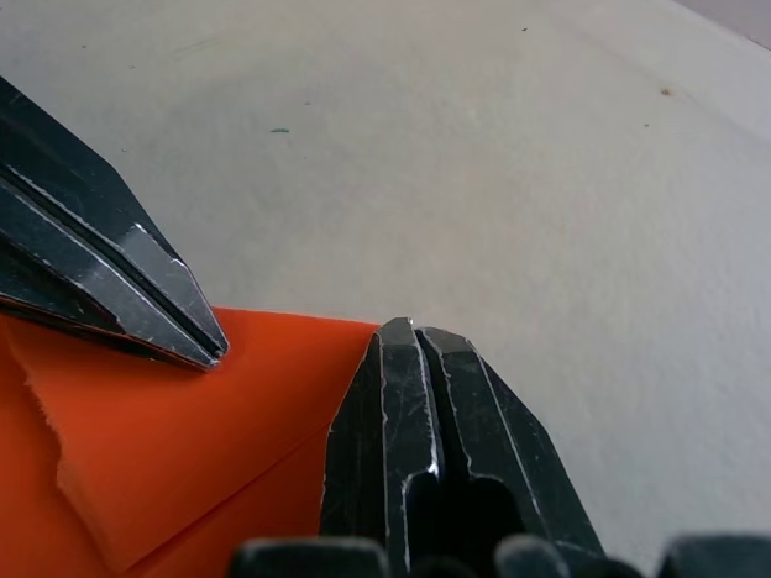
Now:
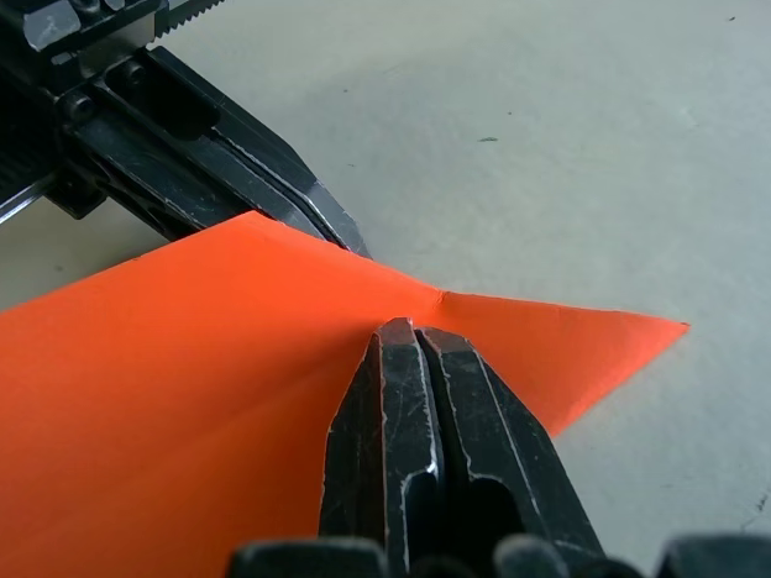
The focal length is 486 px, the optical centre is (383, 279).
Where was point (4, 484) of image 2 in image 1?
out of view
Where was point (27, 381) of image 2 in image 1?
out of view
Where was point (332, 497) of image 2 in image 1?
on the gripper
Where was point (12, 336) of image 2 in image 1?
out of view
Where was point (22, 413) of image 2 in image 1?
out of view
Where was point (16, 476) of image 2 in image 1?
out of view
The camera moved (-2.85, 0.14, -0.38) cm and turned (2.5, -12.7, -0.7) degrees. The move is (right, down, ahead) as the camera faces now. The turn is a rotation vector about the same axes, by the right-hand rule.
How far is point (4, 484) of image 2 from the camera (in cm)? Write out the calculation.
Match in image 1: out of view, so can't triangulate
Depth by eye ≈ 8.7 cm
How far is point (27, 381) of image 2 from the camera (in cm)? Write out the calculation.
Match in image 1: out of view, so can't triangulate
Depth by eye ≈ 9.3 cm
